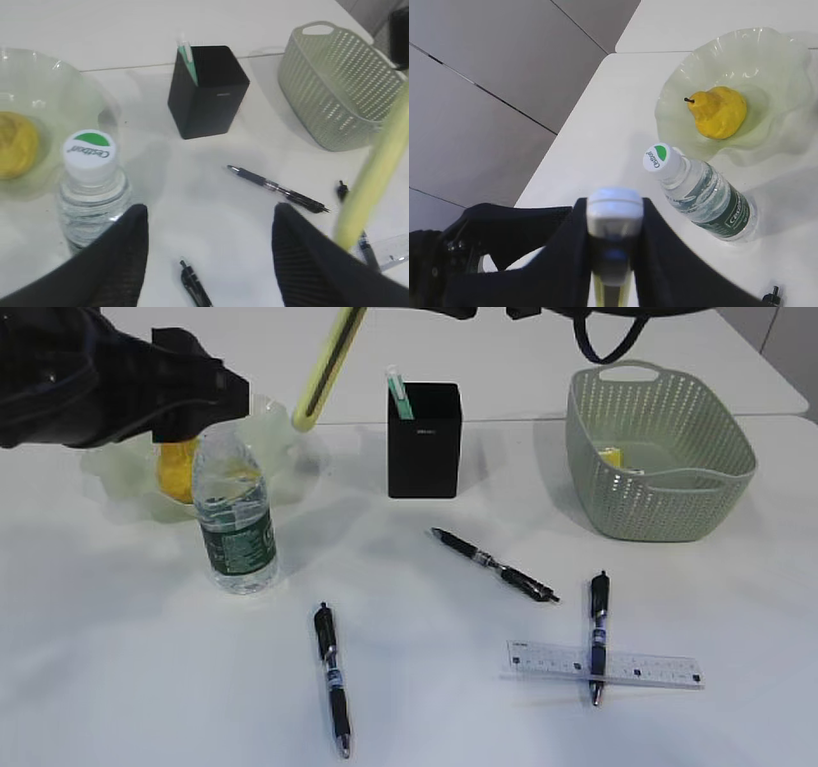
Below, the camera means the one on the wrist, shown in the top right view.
**Question:** Teleop here, how wide is the pear at [719, 112] so I can set the jaws?
**Answer:** Close to 2.8 inches.

